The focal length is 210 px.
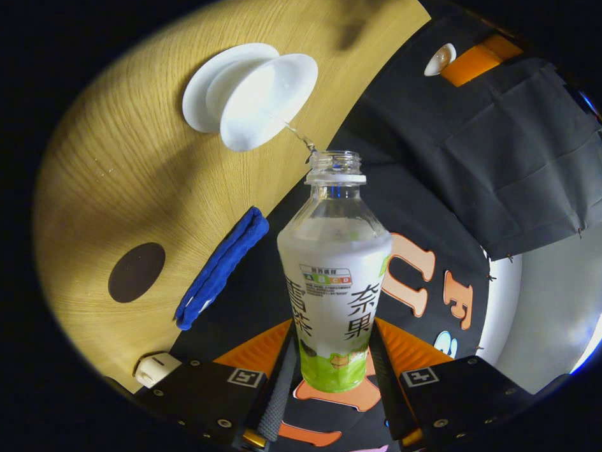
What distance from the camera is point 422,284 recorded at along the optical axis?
0.63 metres

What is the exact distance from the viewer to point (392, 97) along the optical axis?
0.59 metres

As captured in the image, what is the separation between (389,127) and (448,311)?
0.89 metres

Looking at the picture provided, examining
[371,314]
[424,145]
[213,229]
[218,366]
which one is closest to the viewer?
[218,366]

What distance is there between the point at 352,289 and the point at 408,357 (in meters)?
0.05

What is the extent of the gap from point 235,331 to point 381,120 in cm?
91.1

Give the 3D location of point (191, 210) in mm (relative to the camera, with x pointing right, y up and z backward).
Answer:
(-137, 22, -228)

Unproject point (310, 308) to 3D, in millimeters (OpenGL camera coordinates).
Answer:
(4, -44, -90)

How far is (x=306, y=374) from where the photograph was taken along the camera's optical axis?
0.12 metres

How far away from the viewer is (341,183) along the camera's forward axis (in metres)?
0.09

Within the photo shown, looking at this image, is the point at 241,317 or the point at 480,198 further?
the point at 480,198

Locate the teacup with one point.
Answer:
(266, 97)

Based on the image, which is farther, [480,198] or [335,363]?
[480,198]

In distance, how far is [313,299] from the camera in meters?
0.09

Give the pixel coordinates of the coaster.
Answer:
(136,272)

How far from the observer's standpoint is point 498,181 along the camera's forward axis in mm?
595

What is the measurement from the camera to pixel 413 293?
0.60 meters

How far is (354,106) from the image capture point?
623 mm

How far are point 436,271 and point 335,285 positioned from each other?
2.689 feet

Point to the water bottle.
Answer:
(334, 276)
